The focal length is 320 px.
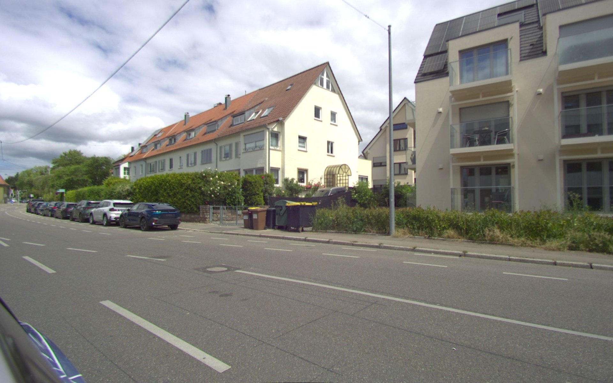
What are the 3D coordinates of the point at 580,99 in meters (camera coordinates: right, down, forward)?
(11.27, -3.58, 12.87)

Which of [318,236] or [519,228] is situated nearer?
[519,228]

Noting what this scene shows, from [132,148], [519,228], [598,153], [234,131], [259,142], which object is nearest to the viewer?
[519,228]

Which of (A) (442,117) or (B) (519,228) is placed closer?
(B) (519,228)

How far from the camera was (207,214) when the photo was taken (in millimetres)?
19824

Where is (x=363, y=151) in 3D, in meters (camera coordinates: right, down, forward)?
(7.66, -4.73, 39.42)

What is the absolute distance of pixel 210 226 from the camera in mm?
18792

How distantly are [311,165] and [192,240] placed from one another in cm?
1676

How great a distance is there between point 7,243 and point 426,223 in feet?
49.7

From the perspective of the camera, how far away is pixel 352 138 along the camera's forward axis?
32884 millimetres

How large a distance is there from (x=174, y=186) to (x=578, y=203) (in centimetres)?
2143

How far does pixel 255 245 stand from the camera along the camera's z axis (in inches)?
448

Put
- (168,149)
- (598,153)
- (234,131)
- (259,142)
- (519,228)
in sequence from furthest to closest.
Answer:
(168,149), (234,131), (259,142), (598,153), (519,228)

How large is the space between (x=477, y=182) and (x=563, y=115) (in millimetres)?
4026

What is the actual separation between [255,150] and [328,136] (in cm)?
751

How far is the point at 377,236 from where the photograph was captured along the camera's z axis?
490 inches

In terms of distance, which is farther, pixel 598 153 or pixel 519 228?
pixel 598 153

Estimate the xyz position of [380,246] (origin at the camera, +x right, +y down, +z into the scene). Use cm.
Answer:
(260, 180, 1055)

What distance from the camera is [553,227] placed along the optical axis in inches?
382

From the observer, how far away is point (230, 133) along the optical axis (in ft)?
102

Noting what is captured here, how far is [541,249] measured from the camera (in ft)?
30.6

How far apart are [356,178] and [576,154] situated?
850 inches

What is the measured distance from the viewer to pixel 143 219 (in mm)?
16729
